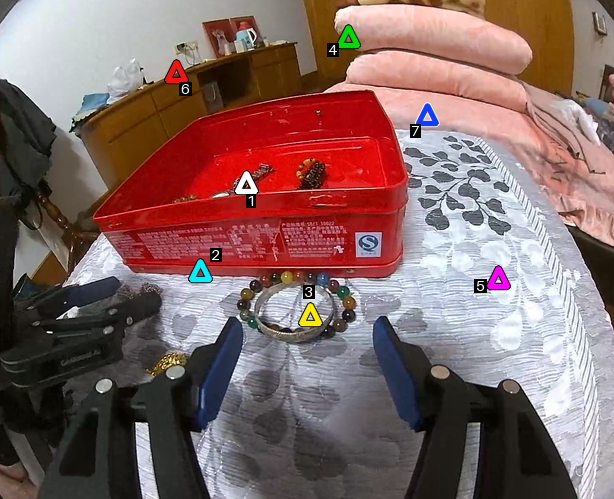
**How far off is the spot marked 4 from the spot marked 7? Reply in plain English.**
My estimate is 41.8 cm.

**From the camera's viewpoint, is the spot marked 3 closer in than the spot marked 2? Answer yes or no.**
Yes

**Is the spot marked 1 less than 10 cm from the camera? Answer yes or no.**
No

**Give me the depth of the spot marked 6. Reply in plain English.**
I'd estimate 159.9 cm.

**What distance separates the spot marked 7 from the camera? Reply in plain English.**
The depth is 55.0 cm.

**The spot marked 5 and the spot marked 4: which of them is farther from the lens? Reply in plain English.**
The spot marked 4, it's more distant.

